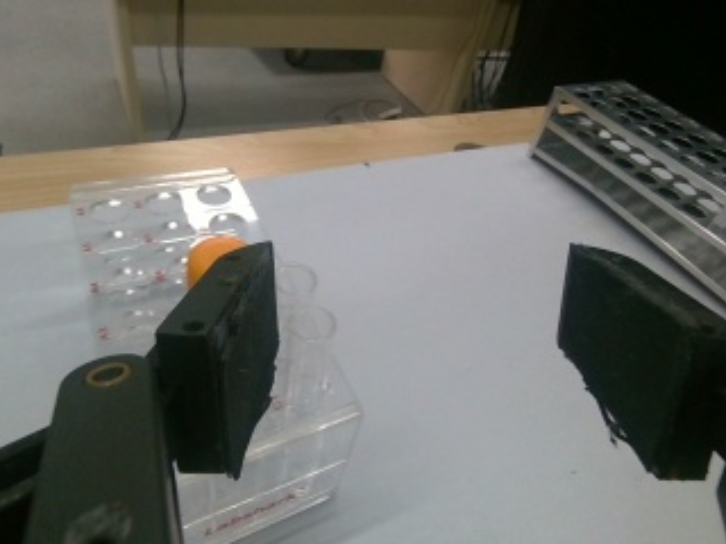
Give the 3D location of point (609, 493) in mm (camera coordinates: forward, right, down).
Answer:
(244, 124, 111)

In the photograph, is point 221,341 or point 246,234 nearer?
point 221,341

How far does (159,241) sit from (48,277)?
0.109 meters

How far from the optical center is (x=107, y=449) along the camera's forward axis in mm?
56

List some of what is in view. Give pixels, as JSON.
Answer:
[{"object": "clear rack", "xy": [173, 234]}, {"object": "orange-capped tube", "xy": [212, 255]}]

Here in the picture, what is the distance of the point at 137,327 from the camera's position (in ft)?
0.603

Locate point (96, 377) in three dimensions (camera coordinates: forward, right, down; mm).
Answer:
(71, -38, 15)

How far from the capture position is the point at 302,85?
2097 millimetres

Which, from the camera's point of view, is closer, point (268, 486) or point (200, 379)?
point (200, 379)

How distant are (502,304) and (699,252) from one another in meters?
0.182

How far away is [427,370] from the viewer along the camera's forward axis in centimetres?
28.0

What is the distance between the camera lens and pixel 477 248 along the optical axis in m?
0.370

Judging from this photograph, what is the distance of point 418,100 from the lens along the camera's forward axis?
6.960 ft

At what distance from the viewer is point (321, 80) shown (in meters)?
2.170

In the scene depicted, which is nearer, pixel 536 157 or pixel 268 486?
pixel 268 486

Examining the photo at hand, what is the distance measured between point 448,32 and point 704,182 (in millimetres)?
1522

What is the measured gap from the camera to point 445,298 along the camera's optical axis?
32.5 cm

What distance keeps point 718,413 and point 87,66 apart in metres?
2.297
